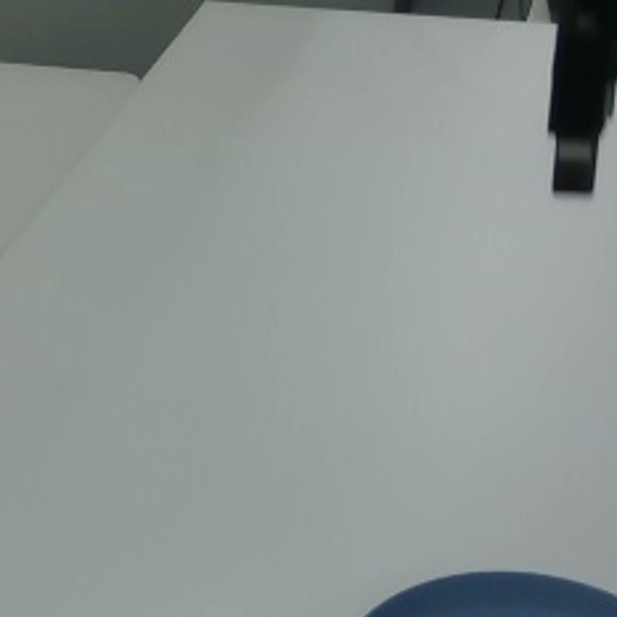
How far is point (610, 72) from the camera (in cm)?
83.2
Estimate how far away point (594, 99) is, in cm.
80.9
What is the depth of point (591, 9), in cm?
81.9
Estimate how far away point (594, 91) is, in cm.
80.7
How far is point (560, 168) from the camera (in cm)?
85.4
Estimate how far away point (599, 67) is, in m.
0.800
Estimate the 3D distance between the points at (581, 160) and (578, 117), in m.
0.033
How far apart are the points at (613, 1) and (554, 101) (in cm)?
5.8
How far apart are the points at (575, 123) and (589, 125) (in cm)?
0.7
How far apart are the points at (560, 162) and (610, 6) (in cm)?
8.3
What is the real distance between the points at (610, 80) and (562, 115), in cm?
3.4
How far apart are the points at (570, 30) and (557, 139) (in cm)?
7.0
